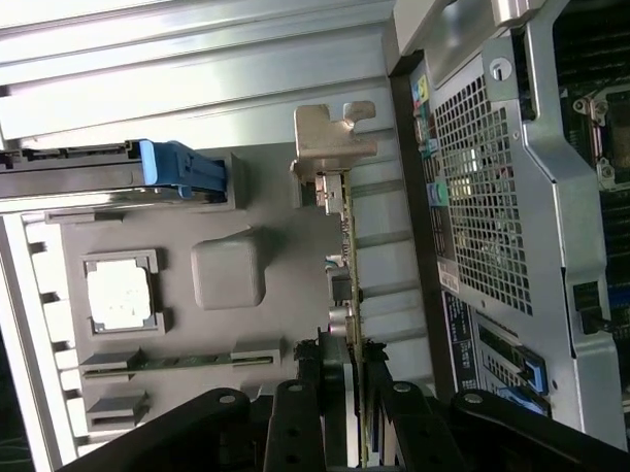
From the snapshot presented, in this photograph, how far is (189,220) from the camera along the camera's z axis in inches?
12.08

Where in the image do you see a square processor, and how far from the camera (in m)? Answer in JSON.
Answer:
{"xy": [120, 296], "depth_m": 0.295}

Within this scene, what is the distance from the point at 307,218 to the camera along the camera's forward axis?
1.015 ft

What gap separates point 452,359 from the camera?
306 mm

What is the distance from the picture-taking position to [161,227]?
307 millimetres

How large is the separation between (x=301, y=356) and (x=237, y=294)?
0.046 metres

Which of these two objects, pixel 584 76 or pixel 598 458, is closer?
pixel 598 458

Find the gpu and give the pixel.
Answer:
(347, 256)

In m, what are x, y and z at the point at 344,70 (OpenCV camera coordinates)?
(0.023, -0.124, 0.305)

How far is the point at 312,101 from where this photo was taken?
306 mm

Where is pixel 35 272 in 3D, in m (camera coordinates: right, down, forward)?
(-0.218, 0.029, 0.315)

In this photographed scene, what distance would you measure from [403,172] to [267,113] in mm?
111

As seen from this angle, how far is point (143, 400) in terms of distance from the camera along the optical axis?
1.024 ft

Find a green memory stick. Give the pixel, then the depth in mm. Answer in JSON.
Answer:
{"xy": [164, 361], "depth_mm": 307}

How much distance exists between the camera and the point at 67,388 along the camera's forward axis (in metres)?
0.322

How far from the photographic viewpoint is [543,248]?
0.521ft

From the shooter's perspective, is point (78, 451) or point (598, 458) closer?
point (598, 458)

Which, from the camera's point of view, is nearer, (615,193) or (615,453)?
(615,453)

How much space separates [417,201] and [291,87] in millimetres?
127

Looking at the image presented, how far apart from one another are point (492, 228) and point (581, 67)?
177mm
